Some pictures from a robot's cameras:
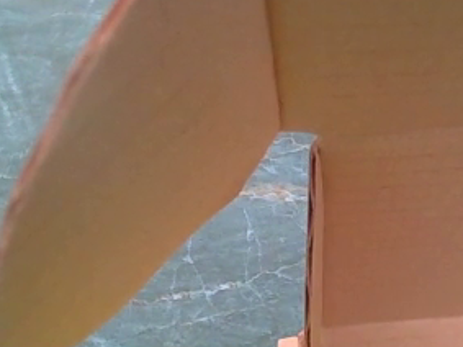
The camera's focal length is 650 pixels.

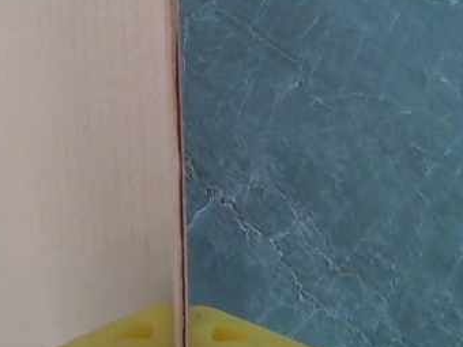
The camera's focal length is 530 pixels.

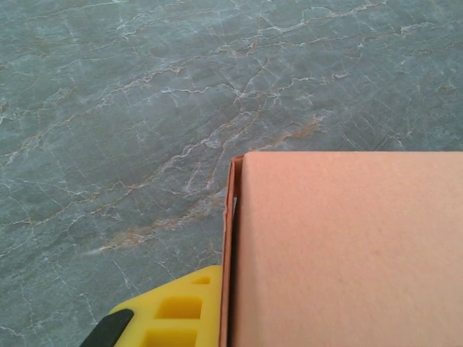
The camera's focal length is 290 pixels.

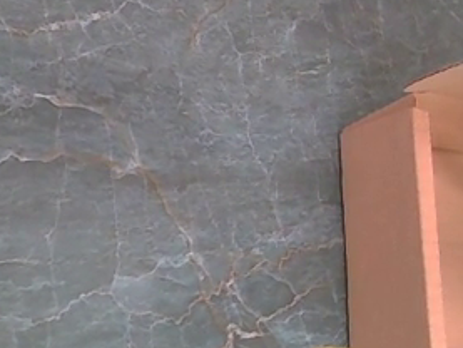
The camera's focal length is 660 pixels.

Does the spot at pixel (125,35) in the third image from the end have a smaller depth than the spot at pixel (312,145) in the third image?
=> yes
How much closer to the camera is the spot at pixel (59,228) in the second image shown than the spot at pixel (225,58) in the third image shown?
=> 6.2cm
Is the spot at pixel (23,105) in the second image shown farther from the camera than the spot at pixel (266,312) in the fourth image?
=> no
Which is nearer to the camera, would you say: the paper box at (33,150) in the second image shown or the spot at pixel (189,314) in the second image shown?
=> the spot at pixel (189,314) in the second image shown
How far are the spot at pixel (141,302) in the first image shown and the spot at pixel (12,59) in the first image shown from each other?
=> 20.4cm
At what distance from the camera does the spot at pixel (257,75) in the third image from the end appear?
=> 21.8cm
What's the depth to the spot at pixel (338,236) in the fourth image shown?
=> 26.2cm
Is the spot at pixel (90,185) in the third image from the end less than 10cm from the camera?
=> no
